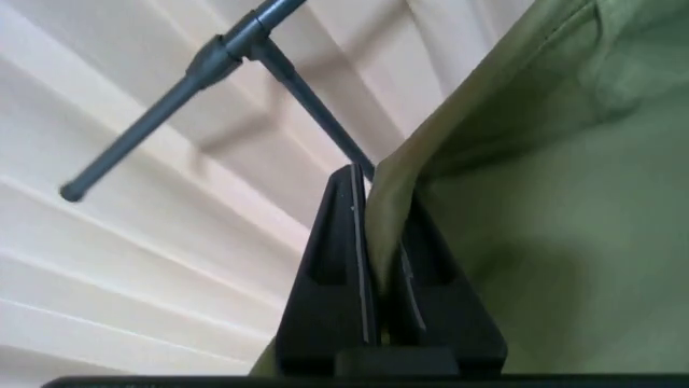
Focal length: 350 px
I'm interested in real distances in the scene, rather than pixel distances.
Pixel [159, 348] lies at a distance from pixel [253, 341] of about 0.257 meters.
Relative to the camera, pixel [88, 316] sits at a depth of 0.836 meters.
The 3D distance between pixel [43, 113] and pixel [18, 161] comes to 0.095 meters.
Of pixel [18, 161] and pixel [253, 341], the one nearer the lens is pixel [18, 161].
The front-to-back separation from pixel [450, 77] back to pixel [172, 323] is 0.397 meters.
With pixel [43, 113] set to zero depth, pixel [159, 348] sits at 0.467 meters.
